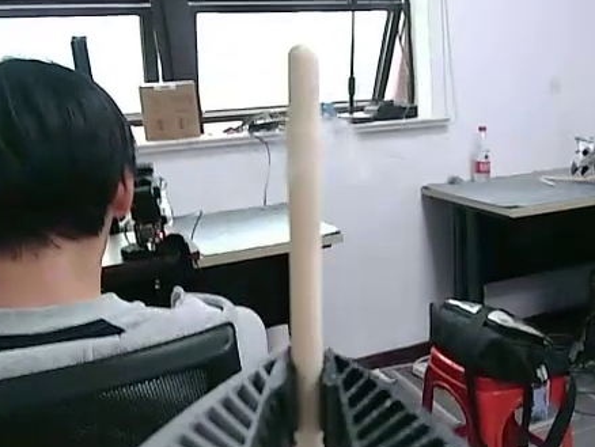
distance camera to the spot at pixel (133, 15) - 7.3 ft.
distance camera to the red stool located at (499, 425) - 4.6 ft.
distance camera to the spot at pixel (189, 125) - 7.0 ft.
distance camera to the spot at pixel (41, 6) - 7.0 ft.
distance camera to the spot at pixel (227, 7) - 7.7 ft.
